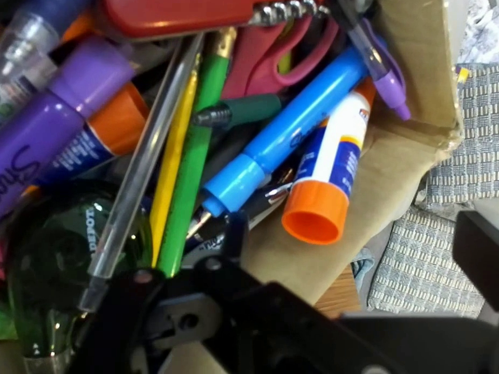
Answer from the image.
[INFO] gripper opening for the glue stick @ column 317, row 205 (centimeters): 2.4
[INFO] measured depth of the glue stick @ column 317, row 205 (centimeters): 15.9
